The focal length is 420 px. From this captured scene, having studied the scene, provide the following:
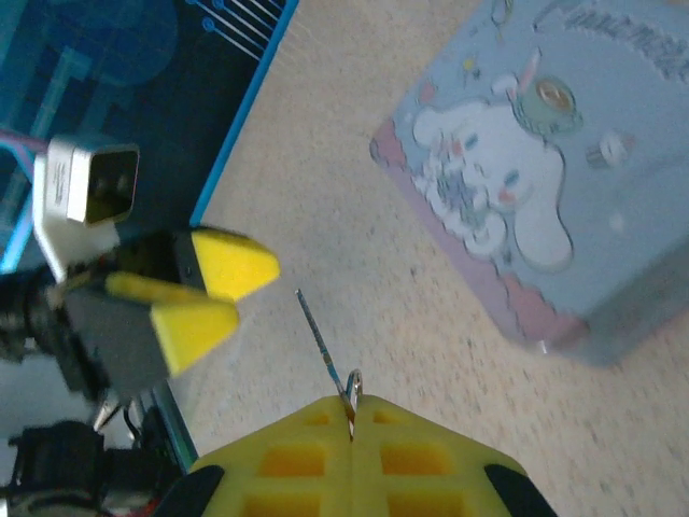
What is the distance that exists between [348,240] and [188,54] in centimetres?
49.5

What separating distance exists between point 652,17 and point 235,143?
62.3 centimetres

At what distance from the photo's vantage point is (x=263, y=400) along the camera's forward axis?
40.1 cm

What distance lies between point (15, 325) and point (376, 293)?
233mm

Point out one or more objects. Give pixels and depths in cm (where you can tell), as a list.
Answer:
- key [321,339]
- box [539,162]: 17.8 cm

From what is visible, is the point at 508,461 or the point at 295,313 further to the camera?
the point at 295,313

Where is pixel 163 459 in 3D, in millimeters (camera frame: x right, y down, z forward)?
(-213, 228, 486)

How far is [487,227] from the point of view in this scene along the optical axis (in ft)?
0.616

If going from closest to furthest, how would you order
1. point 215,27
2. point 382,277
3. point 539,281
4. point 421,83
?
point 539,281, point 421,83, point 382,277, point 215,27

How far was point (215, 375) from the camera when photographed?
19.01 inches

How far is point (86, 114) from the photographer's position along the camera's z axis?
2.026ft

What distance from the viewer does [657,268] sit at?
141 millimetres

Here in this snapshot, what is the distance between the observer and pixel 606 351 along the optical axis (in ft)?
0.652

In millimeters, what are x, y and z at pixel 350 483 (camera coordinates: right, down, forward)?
(1, 31, 59)

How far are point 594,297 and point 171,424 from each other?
513mm

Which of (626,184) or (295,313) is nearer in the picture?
(626,184)

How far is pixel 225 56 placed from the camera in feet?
2.294

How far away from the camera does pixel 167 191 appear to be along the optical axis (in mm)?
713
